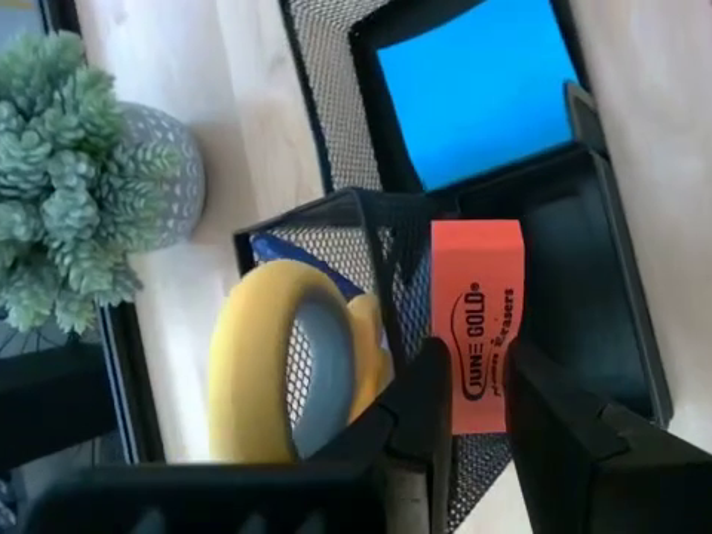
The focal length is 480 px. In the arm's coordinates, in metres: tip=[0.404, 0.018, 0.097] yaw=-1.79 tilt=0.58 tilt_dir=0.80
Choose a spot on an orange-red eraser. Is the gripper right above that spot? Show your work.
Orange-red eraser: at (476, 321)
Spot straight below the gripper: (470, 355)
Gap right in the picture ≈ 0.003 m
Gap up in the picture ≈ 0.009 m
Picture right, in the arm's axes = (cos(yaw), sin(yaw)) = (cos(-1.79), sin(-1.79)) = (-0.217, -0.976)
Picture up, in the arm's axes = (-sin(yaw), cos(yaw)) = (0.976, -0.217)
Move = gap right × picture right + gap up × picture up = 0.003 × (-0.217, -0.976) + 0.009 × (0.976, -0.217) = (0.008, -0.005) m
New position = tip + move = (0.404, 0.018) + (0.008, -0.005) = (0.412, 0.013) m
Length of the move = √(0.008² + (-0.005)²) = 0.009 m
Lined up (within 0.02 m)? 0.009 < 0.02, so yes
